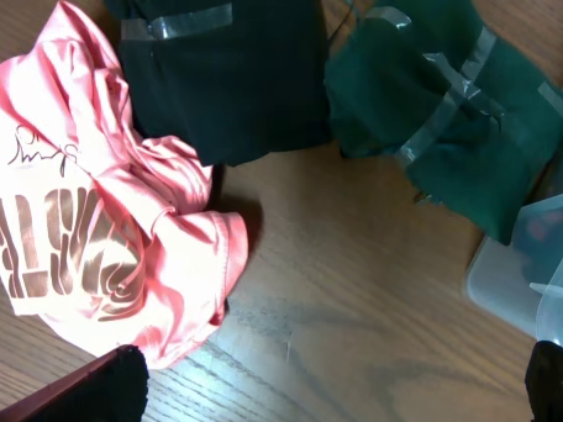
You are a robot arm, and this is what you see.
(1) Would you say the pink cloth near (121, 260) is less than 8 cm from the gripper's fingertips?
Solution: no
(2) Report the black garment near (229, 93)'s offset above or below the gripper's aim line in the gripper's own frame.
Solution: up: 3.5 cm
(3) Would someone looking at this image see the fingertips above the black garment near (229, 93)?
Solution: no
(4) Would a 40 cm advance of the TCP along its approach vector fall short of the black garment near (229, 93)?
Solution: no
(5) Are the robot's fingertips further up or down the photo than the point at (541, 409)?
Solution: up
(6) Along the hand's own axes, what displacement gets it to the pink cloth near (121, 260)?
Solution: left: 11.5 cm, down: 4.4 cm, forward: 11.8 cm
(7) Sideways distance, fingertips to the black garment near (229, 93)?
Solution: left: 6.2 cm
